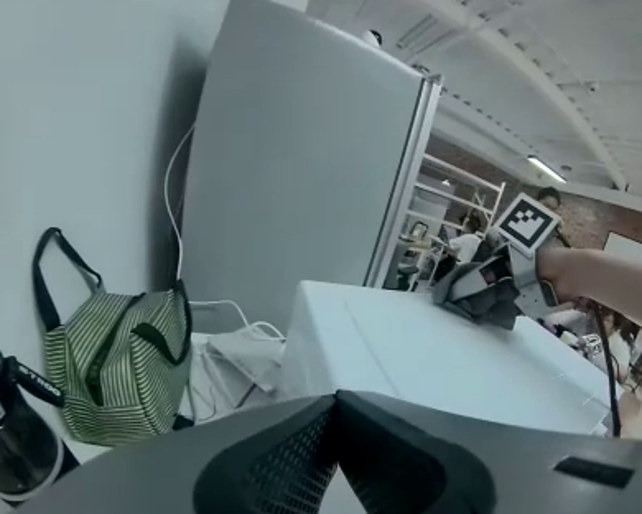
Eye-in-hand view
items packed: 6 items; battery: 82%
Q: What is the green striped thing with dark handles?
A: A bag
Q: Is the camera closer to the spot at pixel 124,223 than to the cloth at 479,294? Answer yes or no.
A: No
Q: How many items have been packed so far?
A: 6 items
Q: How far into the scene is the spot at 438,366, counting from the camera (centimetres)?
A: 21.5 centimeters
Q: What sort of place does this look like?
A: An indoor workshop or lab-like room
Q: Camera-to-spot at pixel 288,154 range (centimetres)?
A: 52.6 centimeters
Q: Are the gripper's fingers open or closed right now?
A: Closed or nearly closed
